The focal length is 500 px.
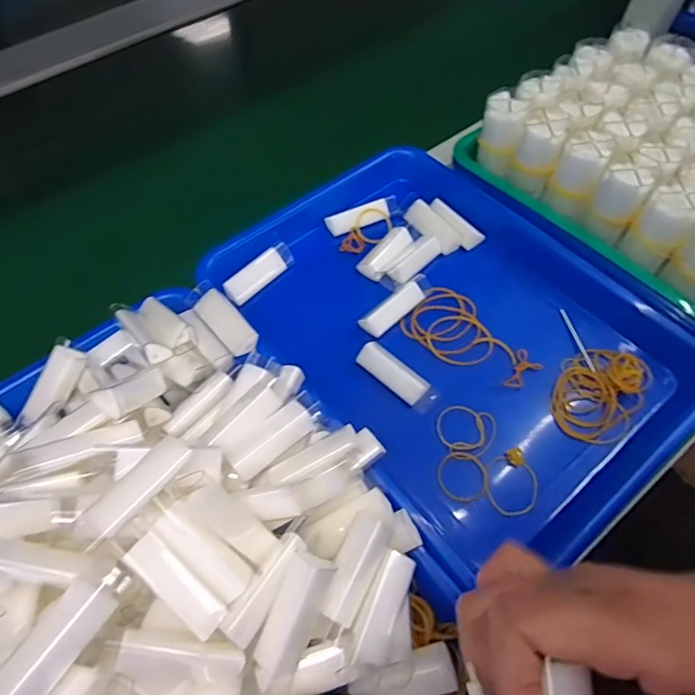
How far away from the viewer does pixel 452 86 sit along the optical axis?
62.7cm

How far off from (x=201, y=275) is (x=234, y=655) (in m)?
0.27

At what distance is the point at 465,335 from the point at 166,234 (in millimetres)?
543

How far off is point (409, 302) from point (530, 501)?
16.8cm

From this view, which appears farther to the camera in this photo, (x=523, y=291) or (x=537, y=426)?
(x=523, y=291)

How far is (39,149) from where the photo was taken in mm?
1708

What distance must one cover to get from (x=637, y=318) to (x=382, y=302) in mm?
191

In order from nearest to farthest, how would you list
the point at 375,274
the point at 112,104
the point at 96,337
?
the point at 96,337, the point at 375,274, the point at 112,104

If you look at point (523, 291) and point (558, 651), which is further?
point (523, 291)

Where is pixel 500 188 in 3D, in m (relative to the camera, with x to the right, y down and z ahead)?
(0.132, -0.138, 0.449)

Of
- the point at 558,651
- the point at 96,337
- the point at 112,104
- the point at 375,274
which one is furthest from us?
the point at 112,104

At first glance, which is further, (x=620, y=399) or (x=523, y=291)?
(x=523, y=291)

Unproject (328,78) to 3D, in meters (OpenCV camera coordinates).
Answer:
(-0.027, -0.362, 0.680)

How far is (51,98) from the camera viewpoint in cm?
155.2

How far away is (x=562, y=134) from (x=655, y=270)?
12.8 centimetres

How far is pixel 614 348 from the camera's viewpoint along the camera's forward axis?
0.40 metres

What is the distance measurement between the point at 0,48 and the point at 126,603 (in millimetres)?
1648

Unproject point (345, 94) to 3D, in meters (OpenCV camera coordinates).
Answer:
(-0.005, -0.341, 0.685)

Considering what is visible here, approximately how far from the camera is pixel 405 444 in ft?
1.15

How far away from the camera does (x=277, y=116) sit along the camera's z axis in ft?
2.37

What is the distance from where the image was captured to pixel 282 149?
0.74 meters

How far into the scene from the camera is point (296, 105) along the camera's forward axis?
711 millimetres

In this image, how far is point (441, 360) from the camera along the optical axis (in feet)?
1.26
